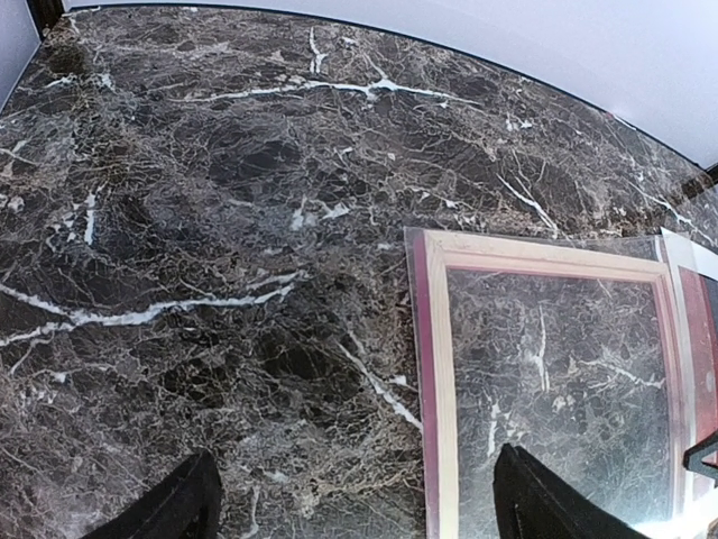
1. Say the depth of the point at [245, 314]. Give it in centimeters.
That's 23.2 cm.
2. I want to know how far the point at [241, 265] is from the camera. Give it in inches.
9.5 in.
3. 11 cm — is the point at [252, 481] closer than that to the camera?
No.
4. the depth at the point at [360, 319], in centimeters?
25.1 cm, roughly.
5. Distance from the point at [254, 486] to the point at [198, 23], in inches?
approx 15.4 in
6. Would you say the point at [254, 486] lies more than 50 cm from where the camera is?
No.
